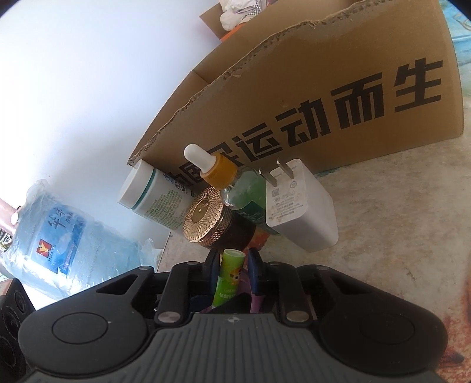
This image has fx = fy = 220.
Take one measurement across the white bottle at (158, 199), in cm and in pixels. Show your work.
Physical size: about 4.7 cm
Edge pixels: (147, 218), (171, 177)
Apparent size = sqrt((171 - 147)^2 + (218 - 177)^2) = 48 px
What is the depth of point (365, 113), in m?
0.102
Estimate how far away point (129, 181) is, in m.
0.197
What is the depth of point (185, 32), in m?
0.991
